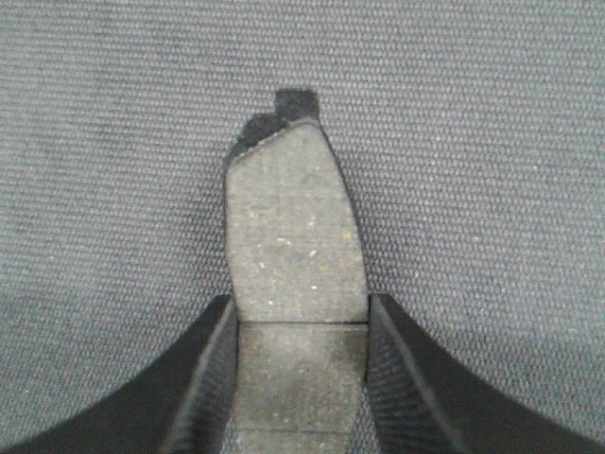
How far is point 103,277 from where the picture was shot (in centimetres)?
15.7

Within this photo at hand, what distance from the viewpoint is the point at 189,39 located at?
0.153 m

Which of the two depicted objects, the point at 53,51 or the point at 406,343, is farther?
the point at 53,51

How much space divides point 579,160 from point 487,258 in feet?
0.132

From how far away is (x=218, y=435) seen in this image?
0.096 metres

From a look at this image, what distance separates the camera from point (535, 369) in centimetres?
14.4

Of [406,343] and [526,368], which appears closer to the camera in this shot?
[406,343]

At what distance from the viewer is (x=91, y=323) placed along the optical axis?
157 millimetres

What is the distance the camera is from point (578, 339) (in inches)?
5.64

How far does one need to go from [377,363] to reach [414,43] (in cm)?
9.8

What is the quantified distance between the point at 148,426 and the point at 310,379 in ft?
0.196

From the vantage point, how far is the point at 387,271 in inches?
5.78

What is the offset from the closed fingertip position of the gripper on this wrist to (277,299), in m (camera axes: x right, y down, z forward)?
(-0.006, -0.009, -0.008)

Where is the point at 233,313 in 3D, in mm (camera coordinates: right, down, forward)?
(-16, 23, 106)

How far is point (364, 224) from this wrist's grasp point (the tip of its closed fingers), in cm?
4.1

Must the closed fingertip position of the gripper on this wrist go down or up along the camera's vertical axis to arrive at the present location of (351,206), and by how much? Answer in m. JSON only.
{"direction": "up", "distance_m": 0.031}

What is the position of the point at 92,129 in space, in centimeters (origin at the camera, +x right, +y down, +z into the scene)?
(-7.0, -2.8, 15.7)

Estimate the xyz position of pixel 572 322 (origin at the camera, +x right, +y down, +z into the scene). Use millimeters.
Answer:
(82, 34, 143)

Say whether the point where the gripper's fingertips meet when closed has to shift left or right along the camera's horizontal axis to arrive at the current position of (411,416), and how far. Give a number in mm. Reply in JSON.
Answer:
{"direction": "right", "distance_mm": 19}

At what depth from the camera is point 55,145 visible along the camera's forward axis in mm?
158

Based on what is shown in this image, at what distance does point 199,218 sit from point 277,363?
0.192ft

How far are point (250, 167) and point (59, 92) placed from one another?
0.091 meters

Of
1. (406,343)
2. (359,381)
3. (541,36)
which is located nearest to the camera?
(406,343)

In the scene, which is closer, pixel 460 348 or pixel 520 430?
pixel 520 430

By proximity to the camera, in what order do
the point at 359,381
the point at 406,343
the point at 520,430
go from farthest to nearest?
the point at 359,381, the point at 406,343, the point at 520,430

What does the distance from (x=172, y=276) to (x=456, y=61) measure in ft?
0.373

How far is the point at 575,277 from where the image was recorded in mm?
143
